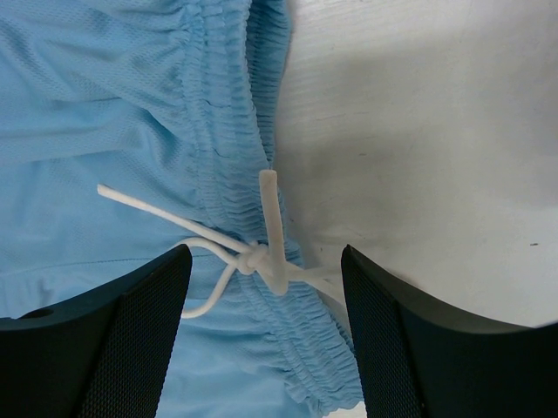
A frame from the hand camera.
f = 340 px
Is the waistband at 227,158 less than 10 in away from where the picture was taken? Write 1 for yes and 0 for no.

1

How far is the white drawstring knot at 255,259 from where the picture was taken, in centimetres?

Estimated at 18.9 cm.

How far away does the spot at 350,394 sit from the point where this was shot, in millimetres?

Depth: 256 mm.

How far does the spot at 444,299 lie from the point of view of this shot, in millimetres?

It's 233 mm away.

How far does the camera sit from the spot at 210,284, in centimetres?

22.0 cm or so.

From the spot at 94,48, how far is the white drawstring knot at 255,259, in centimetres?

About 12.8 cm apart.

